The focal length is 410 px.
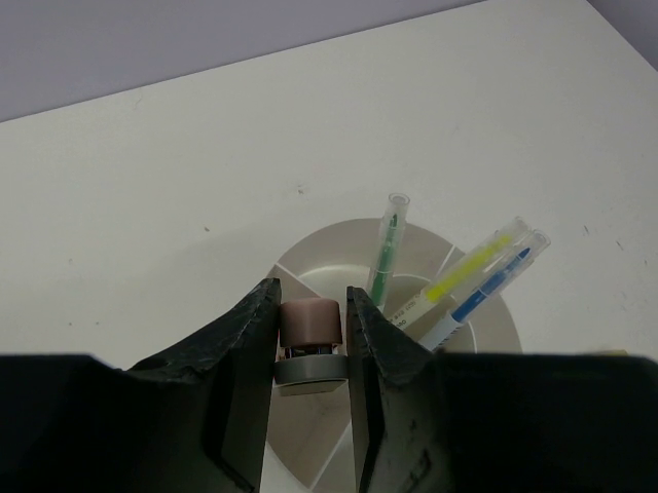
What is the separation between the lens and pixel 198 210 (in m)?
0.31

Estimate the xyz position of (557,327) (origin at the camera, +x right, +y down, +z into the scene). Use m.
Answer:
(0.191, 0.064, 0.334)

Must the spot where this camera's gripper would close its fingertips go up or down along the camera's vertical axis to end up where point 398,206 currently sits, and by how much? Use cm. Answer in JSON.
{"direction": "up", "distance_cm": 5.3}

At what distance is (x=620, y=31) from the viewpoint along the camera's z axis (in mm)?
575

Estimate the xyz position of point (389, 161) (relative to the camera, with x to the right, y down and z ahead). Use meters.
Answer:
(0.054, -0.080, 0.365)

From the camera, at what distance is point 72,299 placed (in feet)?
0.86

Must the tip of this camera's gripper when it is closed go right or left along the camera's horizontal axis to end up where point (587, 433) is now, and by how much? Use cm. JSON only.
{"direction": "right", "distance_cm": 2.6}

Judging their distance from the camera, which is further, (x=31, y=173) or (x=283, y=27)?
(x=283, y=27)

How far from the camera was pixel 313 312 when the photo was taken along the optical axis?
4.42 inches

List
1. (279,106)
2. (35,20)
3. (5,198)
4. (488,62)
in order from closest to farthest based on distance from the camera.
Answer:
(35,20), (5,198), (279,106), (488,62)

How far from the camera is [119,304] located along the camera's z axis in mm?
266

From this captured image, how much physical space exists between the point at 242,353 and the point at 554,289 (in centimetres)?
34.1

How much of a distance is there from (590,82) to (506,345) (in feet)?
1.40

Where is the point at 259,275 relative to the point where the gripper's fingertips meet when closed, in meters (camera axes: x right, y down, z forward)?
(-0.045, 0.002, 0.146)

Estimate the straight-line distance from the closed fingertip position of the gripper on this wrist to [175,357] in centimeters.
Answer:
7.9

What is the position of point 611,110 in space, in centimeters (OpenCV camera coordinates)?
(33.2, -16.5, 47.0)

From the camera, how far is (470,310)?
0.18 meters

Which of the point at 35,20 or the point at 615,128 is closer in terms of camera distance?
the point at 35,20

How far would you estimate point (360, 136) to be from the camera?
37.0 cm

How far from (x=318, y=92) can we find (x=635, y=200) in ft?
1.14

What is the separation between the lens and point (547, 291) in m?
0.35

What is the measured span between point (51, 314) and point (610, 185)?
510mm

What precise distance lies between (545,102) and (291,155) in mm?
308

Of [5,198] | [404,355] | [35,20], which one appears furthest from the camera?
[5,198]

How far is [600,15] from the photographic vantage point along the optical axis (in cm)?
55.2

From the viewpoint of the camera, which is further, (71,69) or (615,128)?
(615,128)

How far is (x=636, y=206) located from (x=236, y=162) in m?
0.40
